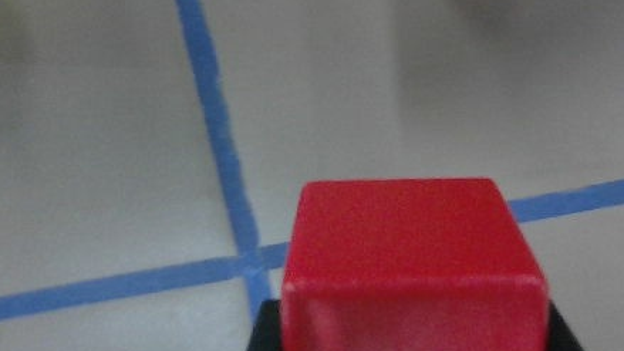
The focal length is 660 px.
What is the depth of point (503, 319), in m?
0.121
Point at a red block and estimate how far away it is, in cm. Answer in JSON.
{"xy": [414, 310], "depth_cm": 12.1}
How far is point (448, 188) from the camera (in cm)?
16.0
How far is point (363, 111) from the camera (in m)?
0.243
